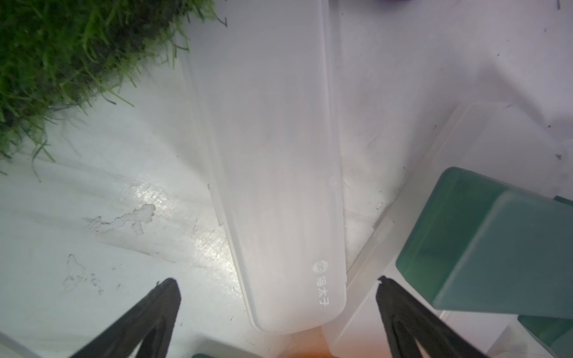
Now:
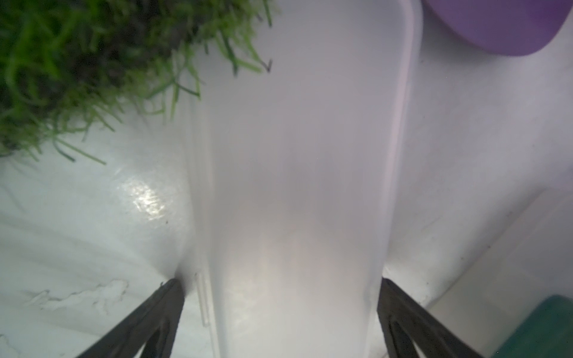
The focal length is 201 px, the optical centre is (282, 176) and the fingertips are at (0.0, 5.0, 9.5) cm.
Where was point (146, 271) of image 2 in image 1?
[167, 195]
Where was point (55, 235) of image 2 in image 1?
[102, 172]
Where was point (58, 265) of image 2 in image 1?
[106, 195]
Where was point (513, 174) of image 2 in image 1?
[429, 94]
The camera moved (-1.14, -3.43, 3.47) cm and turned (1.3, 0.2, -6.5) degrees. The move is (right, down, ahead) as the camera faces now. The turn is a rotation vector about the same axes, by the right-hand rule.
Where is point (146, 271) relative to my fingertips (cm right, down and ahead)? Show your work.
Match in image 1: (167, 195)
Lens distortion: small
Corrected for the turn = (167, 195) rotated by (-1.3, -0.2, 6.5) degrees = (164, 186)
Shift in y = 186 - 271 = -85 px
Pixels from centre = 186 - 176 = 10 px
Depth = (focal length × move down - pixels from centre × move ahead) / shift = (201 × (-3.43) - 10 × 3.47) / (-85) = (-689.43 - 34.7) / (-85) = -724.13 / (-85) = 8.5 cm
Right of the camera ≈ -5.8 cm
Down from the camera ≈ 3.8 cm
From the fingertips = (right, down, depth) - fingertips = (-5.8, 3.8, 8.5) - (0.0, 5.0, 9.5) = (-5.8, -1.2, -1.0) cm
Between the fingers? no
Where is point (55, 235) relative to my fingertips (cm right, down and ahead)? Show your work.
Match in image 1: (102, 172)
Lens distortion: small
Corrected for the turn = (102, 172) rotated by (-1.3, -0.2, 6.5) degrees = (102, 156)
Shift in y = 156 - 235 = -79 px
Pixels from centre = 156 - 176 = -20 px
Depth = (focal length × move down - pixels from centre × move ahead) / shift = (201 × (-3.43) - (-20) × 3.47) / (-79) = (-689.43 - (-69.4)) / (-79) = -620.03 / (-79) = 7.8 cm
Right of the camera = (x - centre x) × depth / focal length = (55 - 282) × 7.8 / 201 = -8.8 cm
Down from the camera = (y - centre y) × depth / focal length = (235 - 176) × 7.8 / 201 = 2.3 cm
From the fingertips = (right, down, depth) - fingertips = (-8.8, 2.3, 7.8) - (0.0, 5.0, 9.5) = (-8.8, -2.7, -1.7) cm
Between the fingers? no
